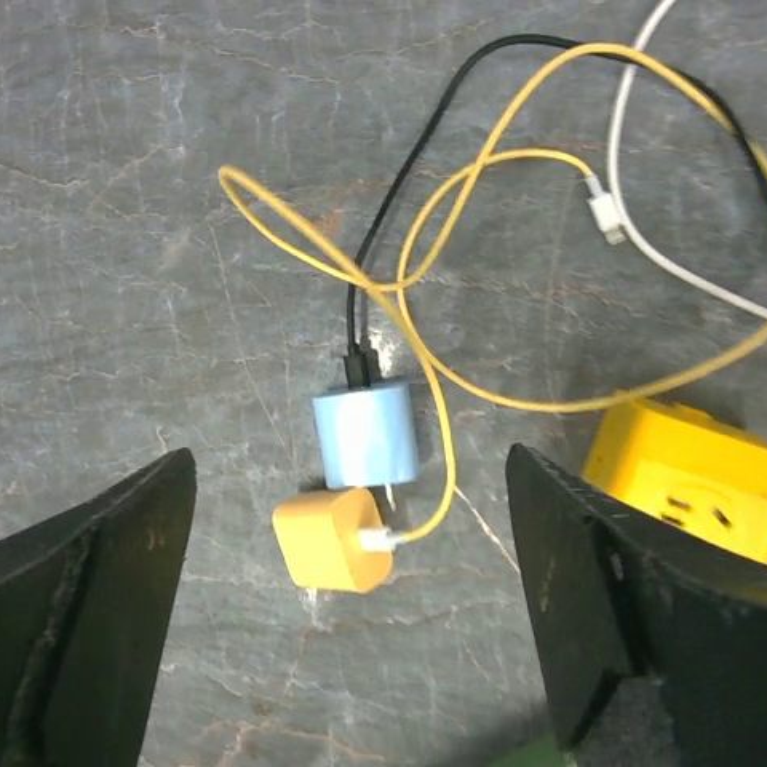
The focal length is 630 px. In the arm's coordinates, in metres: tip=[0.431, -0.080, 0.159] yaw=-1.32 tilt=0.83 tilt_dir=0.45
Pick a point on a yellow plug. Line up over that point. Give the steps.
Yellow plug: pixel (318, 526)
Spot straight below the gripper: (416, 407)
Offset right in the image ~ -0.039 m
Offset up in the image ~ -0.050 m
Image right, in the arm's axes = (cos(yaw), sin(yaw)) = (cos(-1.32), sin(-1.32)) = (0.248, -0.969)
Image up, in the arm's axes = (-sin(yaw), cos(yaw)) = (0.969, 0.248)
Move = offset right * image right + offset up * image up = -0.039 * (0.248, -0.969) + (-0.050) * (0.969, 0.248) = (-0.058, 0.025) m
New position = tip + move = (0.431, -0.080) + (-0.058, 0.025) = (0.373, -0.055) m
Length of the move = sqrt((-0.058)**2 + 0.025**2) = 0.063 m
Lined up before moving (within 0.02 m)? 0.063 >= 0.02, so no
